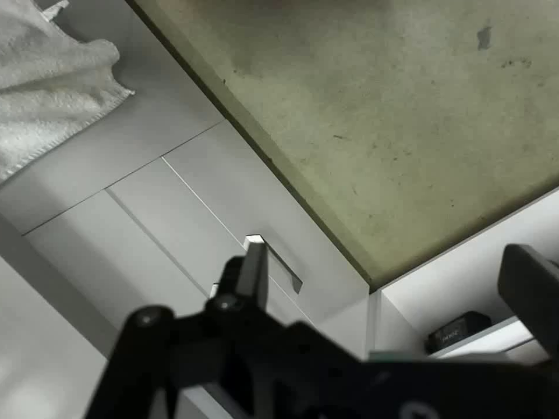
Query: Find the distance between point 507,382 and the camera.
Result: 8.8 centimeters
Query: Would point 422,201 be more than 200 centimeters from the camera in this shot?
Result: nope
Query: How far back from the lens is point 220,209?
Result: 92.8 centimeters
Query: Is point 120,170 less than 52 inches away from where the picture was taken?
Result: yep
